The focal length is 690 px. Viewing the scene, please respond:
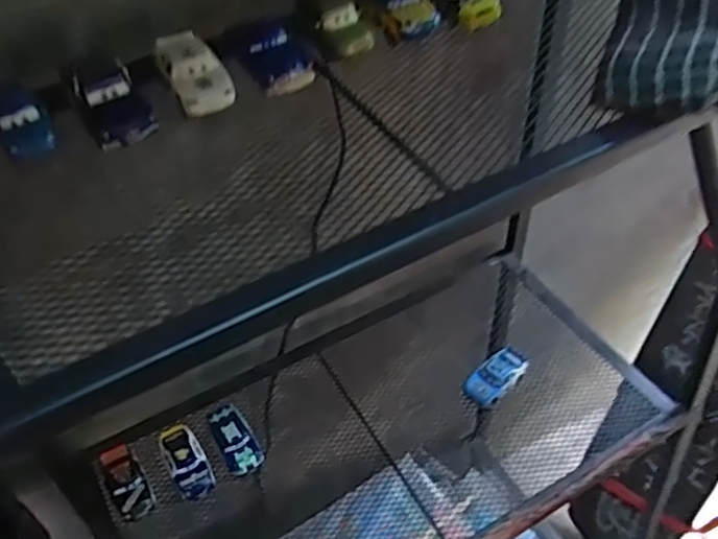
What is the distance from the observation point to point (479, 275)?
0.89 meters

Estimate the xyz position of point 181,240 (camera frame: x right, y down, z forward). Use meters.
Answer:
(-0.153, -0.025, 0.594)

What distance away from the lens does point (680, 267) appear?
101.1 centimetres

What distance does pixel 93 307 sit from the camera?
54.7cm

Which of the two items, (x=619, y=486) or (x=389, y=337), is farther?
(x=619, y=486)

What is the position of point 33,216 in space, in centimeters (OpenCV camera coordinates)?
(-24.9, -4.0, 52.7)

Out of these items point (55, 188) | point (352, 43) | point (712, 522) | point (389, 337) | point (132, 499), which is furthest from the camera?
point (712, 522)

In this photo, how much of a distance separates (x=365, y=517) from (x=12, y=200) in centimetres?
64.1

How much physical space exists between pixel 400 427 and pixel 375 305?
0.795ft

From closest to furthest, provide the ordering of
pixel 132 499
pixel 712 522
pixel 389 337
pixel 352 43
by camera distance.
pixel 352 43 → pixel 132 499 → pixel 389 337 → pixel 712 522

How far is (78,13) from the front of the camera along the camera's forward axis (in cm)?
44.8

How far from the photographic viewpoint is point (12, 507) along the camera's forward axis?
1.972 ft

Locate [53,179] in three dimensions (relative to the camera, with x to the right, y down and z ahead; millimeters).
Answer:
(-233, -69, 527)

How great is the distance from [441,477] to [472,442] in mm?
141

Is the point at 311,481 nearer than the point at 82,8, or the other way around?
the point at 82,8

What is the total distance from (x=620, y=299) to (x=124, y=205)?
0.77 m

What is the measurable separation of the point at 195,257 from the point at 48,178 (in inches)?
5.07

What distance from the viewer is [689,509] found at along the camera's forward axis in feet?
3.71

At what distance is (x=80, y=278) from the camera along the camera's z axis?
1.848 feet

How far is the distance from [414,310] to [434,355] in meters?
0.08

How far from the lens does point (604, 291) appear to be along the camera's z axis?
1.04m

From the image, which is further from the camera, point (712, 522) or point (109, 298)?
point (712, 522)

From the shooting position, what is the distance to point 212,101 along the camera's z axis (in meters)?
0.41
